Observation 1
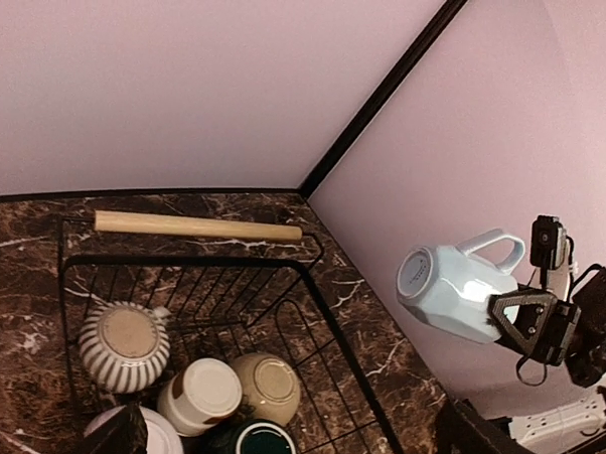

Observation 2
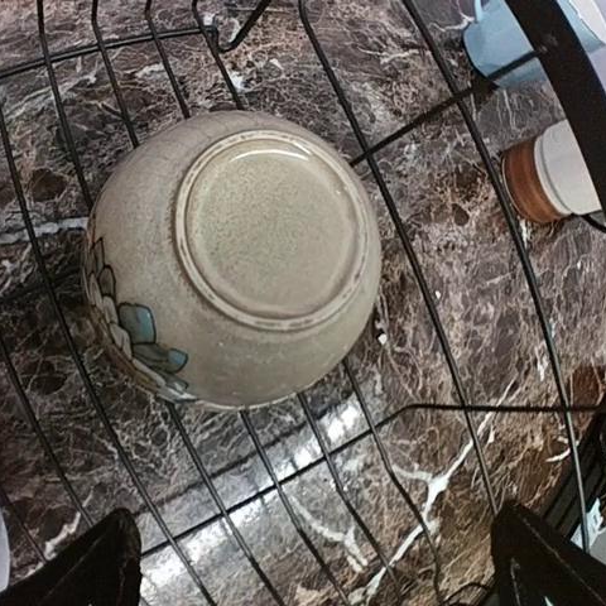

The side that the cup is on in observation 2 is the right.
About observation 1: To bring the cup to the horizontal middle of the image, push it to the right.
